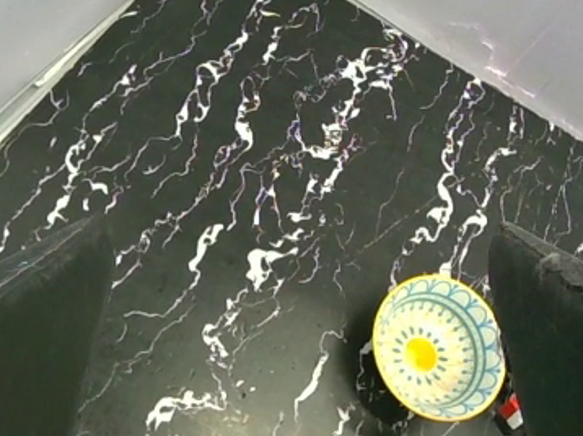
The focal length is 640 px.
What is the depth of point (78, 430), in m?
0.485
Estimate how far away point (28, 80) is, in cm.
61.1
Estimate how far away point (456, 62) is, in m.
0.769
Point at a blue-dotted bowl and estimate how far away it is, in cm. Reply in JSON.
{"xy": [435, 335], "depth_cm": 58.4}
